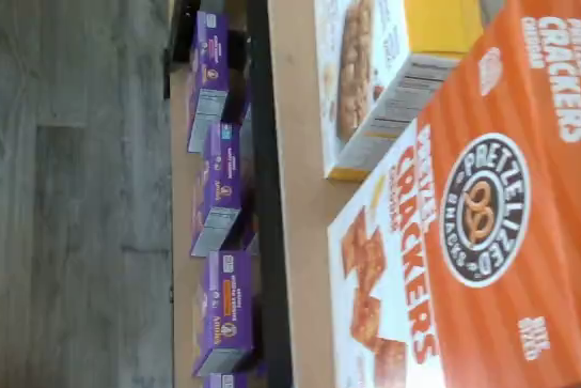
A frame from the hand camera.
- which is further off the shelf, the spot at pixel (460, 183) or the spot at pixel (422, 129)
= spot at pixel (460, 183)
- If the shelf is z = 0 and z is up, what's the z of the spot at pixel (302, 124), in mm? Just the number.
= 0
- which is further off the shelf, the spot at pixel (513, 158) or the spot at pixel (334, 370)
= spot at pixel (513, 158)
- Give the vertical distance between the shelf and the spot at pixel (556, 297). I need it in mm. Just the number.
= 203
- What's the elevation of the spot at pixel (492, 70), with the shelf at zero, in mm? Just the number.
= 192
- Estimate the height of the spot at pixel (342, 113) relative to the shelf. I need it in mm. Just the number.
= 43
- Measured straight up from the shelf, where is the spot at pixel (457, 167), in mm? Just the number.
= 162
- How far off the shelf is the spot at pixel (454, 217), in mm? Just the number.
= 156
